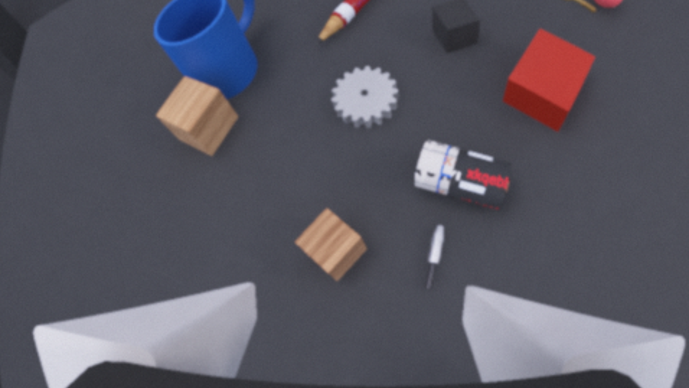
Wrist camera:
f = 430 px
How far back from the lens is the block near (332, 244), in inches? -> Depth: 10.6 inches.
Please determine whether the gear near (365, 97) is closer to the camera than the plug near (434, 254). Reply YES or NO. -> NO.
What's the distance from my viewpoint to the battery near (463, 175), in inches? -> Depth: 10.6 inches.
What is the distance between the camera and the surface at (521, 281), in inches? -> The camera is 10.5 inches from the surface at (521, 281).
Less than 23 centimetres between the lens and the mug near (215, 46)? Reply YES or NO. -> NO.
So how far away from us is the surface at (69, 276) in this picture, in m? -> Looks like 0.328 metres.
